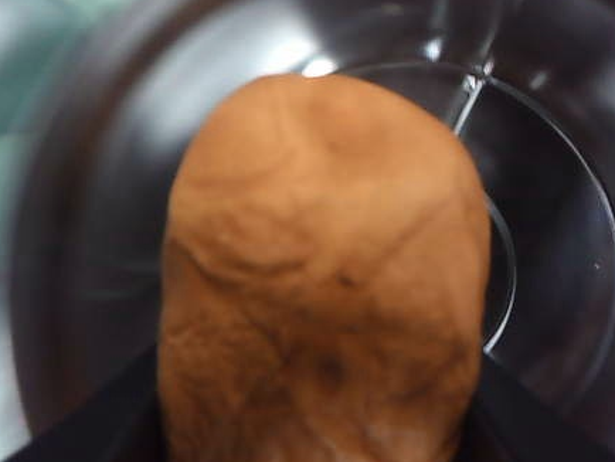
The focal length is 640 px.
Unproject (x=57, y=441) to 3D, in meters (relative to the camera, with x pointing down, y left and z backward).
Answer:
(0.026, 0.031, -0.081)

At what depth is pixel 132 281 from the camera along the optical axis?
15.4 cm

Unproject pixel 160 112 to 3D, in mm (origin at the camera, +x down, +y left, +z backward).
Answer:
(-30, 37, -160)

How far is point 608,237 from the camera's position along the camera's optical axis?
0.631 feet

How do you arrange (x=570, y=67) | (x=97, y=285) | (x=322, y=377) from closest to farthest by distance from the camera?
(x=322, y=377), (x=97, y=285), (x=570, y=67)

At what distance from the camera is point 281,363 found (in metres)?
0.077

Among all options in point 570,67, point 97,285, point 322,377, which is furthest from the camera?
point 570,67

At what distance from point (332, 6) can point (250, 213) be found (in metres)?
0.098

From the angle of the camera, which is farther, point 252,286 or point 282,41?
point 282,41

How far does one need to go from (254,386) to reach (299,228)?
20mm

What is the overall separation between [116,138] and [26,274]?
0.127 ft

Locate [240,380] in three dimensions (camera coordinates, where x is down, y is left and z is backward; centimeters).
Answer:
(1.8, 0.8, -7.8)

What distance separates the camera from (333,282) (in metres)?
0.080

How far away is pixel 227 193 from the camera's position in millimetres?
85

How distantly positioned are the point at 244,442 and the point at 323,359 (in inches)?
0.52

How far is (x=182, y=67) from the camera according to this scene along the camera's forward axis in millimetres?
158

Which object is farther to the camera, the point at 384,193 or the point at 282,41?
the point at 282,41

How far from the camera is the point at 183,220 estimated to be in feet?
0.279

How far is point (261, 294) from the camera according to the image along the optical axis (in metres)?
0.080

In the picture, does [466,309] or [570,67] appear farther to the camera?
[570,67]

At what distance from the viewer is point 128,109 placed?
0.156 meters

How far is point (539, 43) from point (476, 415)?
122mm

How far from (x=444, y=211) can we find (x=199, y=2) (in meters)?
0.094
